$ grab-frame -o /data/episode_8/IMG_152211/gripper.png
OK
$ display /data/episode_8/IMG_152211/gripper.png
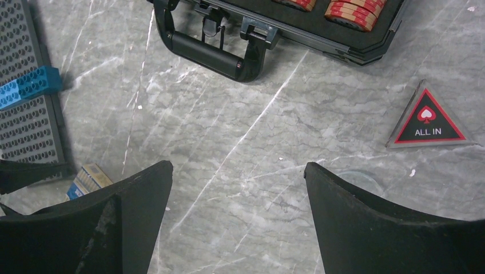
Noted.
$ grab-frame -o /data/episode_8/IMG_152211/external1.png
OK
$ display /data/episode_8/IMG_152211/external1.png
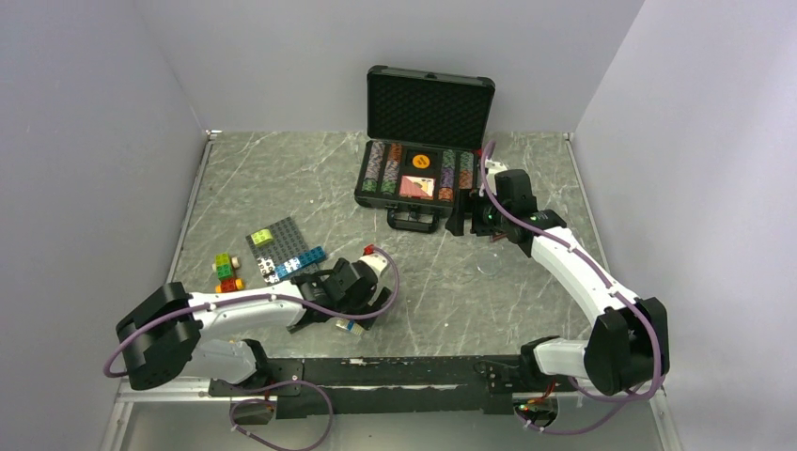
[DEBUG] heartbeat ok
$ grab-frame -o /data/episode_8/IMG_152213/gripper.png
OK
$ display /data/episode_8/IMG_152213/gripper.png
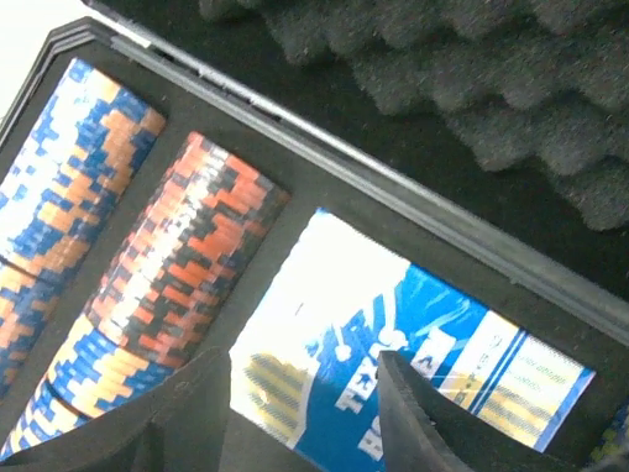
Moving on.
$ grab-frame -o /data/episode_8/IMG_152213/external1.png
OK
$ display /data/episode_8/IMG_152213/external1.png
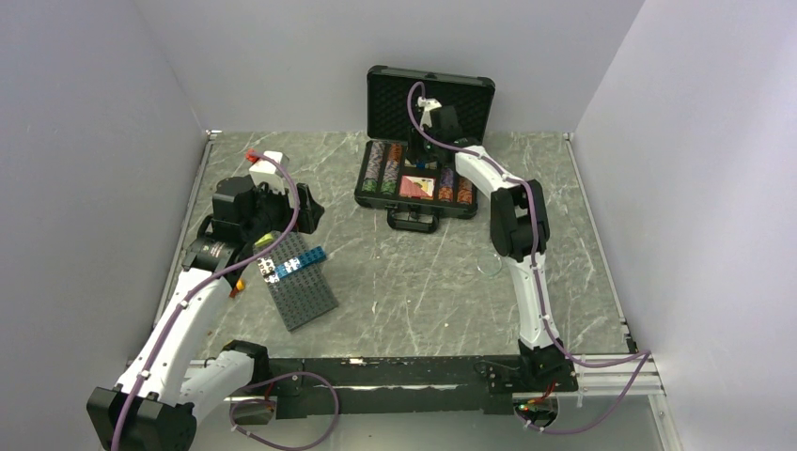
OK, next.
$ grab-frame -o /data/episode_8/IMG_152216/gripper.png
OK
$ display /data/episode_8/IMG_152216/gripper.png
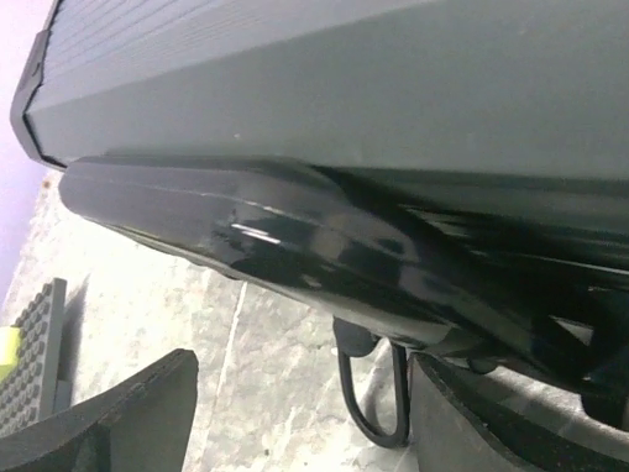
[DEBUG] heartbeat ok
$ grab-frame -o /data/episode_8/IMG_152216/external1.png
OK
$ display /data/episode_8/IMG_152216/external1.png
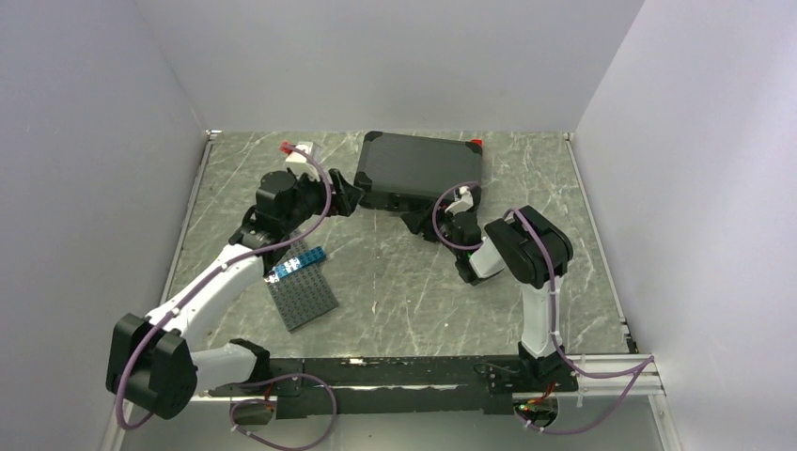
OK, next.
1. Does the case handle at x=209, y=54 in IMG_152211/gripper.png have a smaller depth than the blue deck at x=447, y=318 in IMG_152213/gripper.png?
nope
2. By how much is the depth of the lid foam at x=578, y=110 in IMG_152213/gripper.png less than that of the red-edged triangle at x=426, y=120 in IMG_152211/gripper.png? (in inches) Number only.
4.0
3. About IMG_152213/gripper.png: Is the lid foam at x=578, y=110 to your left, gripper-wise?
nope
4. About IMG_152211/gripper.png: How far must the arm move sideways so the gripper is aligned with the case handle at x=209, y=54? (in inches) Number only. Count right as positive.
-1.4
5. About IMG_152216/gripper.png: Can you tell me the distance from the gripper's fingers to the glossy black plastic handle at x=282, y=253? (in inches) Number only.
3.5
